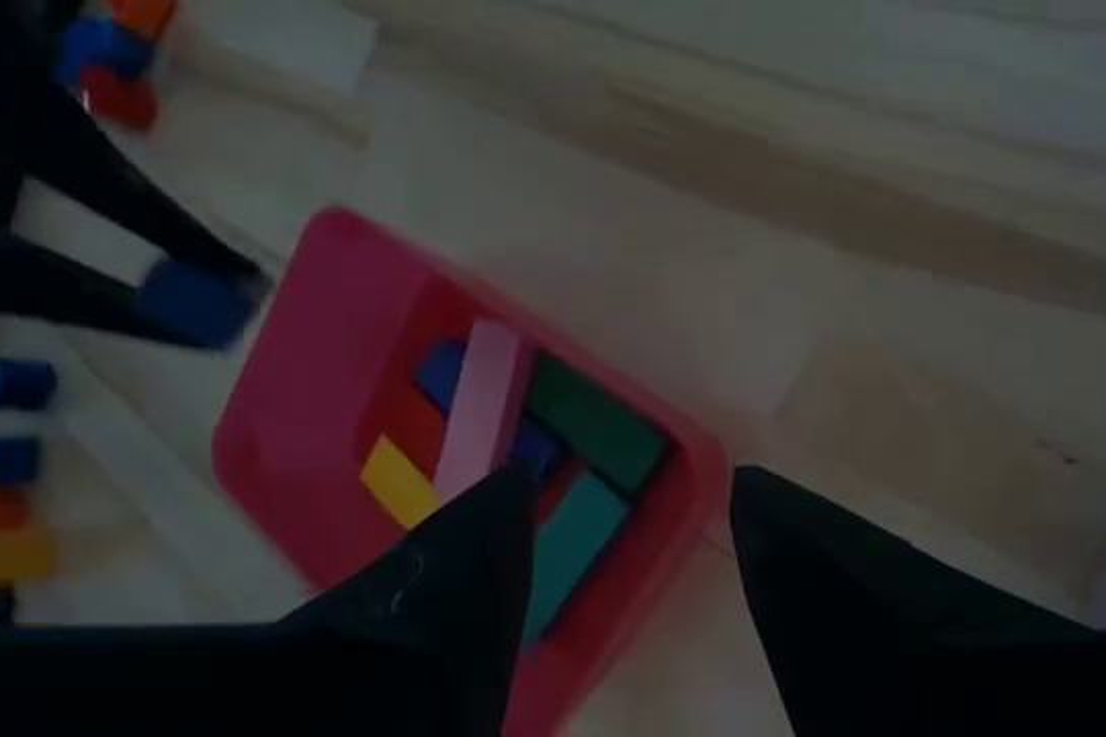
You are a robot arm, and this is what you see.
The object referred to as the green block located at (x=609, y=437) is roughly 6.1 cm long.
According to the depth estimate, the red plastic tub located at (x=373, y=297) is 32.1 cm from the camera.
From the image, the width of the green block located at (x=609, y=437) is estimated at 2.6 cm.
